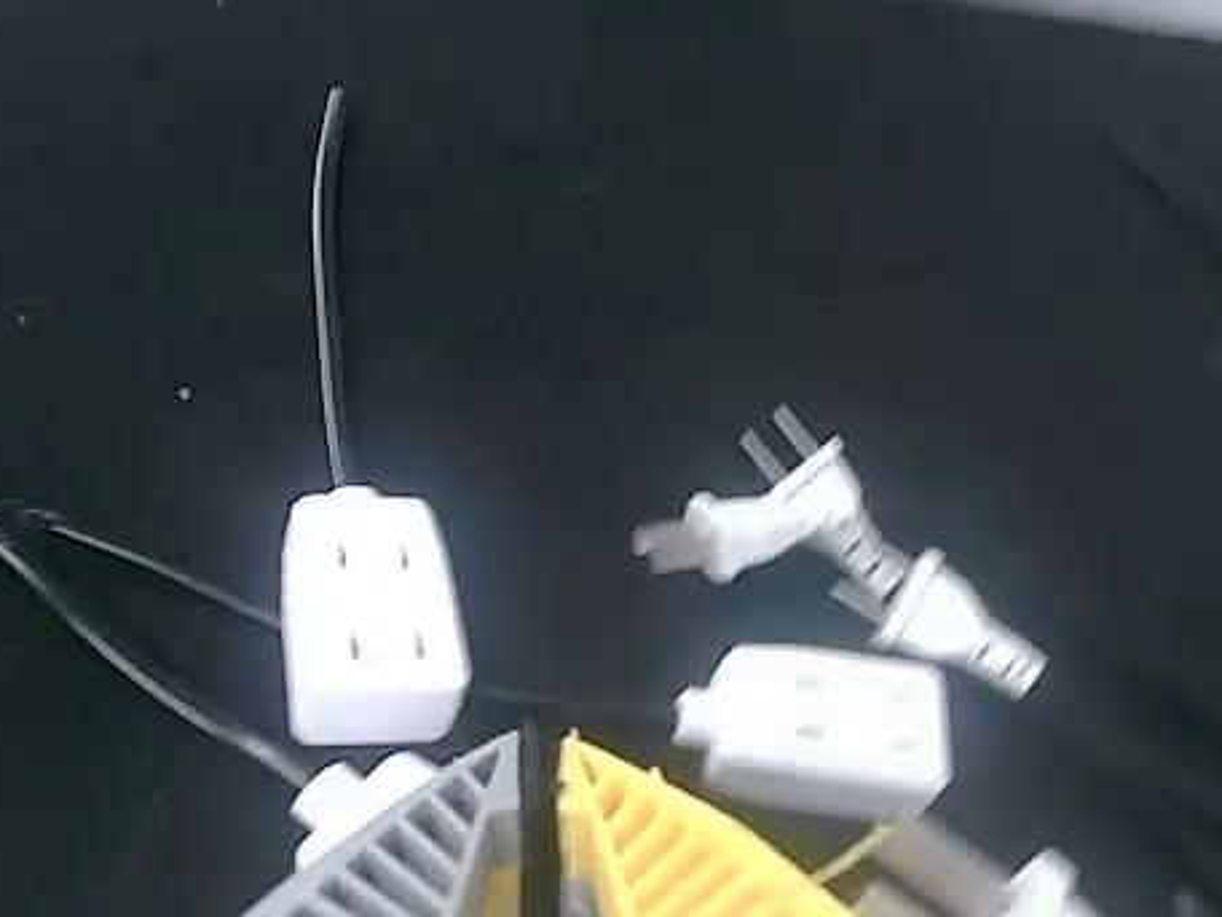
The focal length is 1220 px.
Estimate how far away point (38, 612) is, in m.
0.231
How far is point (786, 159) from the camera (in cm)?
37.4
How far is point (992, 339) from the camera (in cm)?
35.8
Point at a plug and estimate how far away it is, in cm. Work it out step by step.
Position in the image: (373, 636)
Endpoints: (282, 618), (456, 610)
Span in pixels = sqrt((456 - 282)**2 + (618 - 610)**2) = 174 px
Physical span ~ 3.2 cm
Depth = focal length * physical span / span in pixels = 1220 * 3.2 / 174 = 22.4 cm
